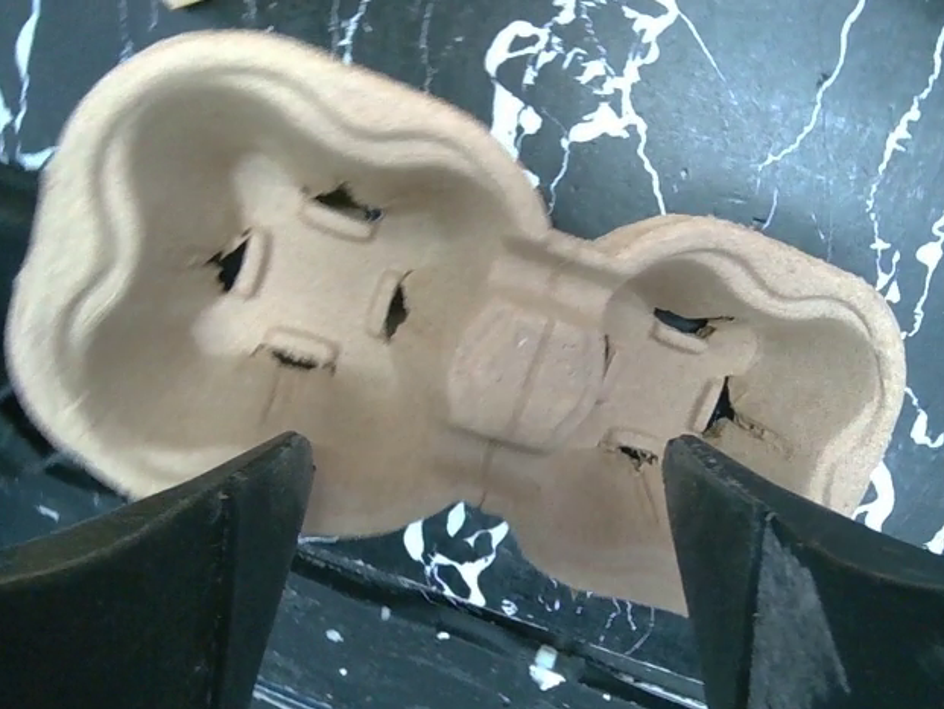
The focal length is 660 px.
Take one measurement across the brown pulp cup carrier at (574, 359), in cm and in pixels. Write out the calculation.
Physical span ~ 20.2 cm
Edge pixels: (35, 224), (888, 438)
Span in pixels = sqrt((888 - 35)**2 + (438 - 224)**2) = 879 px
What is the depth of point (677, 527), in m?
0.139
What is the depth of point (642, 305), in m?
0.176
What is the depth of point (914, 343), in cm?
21.3
